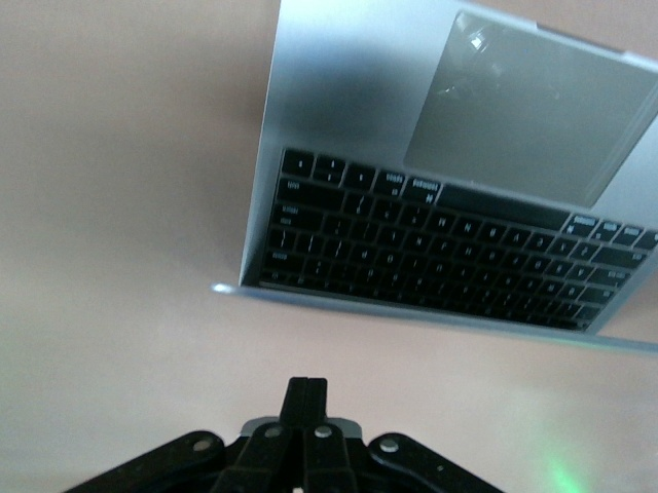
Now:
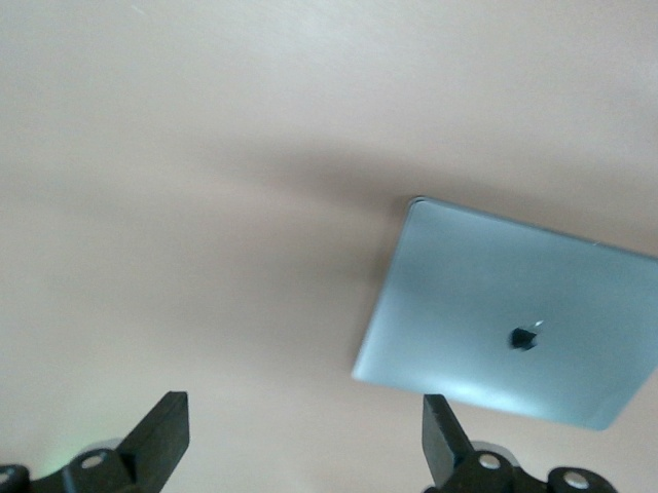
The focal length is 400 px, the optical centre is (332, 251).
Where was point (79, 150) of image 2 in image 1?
out of view
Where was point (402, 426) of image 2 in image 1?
[314, 354]
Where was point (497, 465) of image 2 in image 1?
on the gripper
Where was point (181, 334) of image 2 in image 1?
out of view
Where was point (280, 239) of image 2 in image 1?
[44, 57]
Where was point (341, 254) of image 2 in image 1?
[168, 86]
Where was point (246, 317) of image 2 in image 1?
[37, 209]
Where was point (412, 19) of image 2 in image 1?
out of view
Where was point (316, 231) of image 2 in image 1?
[108, 38]
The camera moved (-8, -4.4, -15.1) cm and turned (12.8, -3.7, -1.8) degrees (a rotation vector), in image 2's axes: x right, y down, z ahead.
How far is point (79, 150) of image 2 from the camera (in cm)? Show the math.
In image 1: out of view, so can't triangulate
Depth ≈ 34.8 cm
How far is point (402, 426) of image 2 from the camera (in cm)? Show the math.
In image 1: (314, 354)
Lens distortion: small
Without the rotation = (314, 354) rotated by (-12.8, 3.7, 1.8) degrees = (334, 456)
Parallax in x = 334 − 402 = -68 px
Pixels from centre = 334 − 332 = 2 px
Depth = (focal length × move right − pixels from centre × move ahead) / parallax = (400 × (-8) − 2 × (-15.1)) / (-68) = (-3200 − (-30.2)) / (-68) = -3169.8 / (-68) = 46.6 cm
